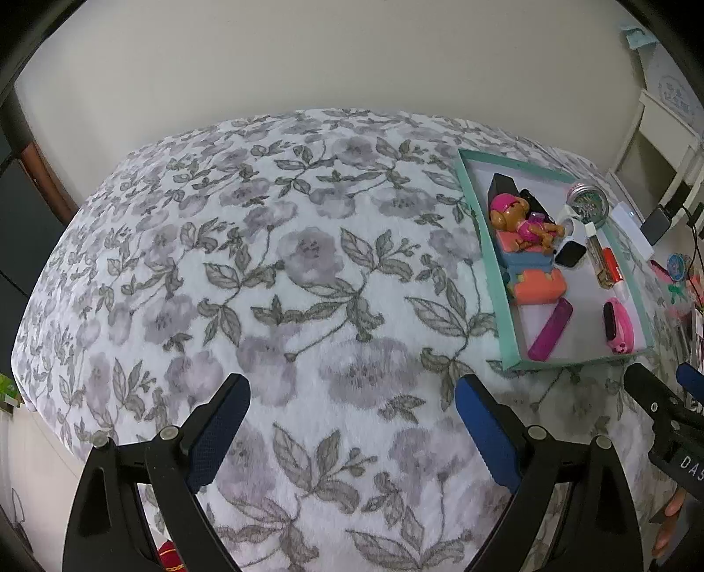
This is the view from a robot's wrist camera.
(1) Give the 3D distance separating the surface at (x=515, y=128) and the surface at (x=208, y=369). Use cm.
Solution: 66.3 cm
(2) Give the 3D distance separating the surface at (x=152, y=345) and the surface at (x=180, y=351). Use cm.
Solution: 4.3 cm
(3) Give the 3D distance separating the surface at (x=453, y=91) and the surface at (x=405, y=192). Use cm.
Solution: 32.1 cm
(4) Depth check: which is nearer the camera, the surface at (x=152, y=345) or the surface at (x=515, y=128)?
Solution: the surface at (x=152, y=345)
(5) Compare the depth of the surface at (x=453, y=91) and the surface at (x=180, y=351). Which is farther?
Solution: the surface at (x=453, y=91)
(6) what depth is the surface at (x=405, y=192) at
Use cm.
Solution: 30.4 cm
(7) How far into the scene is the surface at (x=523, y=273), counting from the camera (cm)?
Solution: 21.6 cm
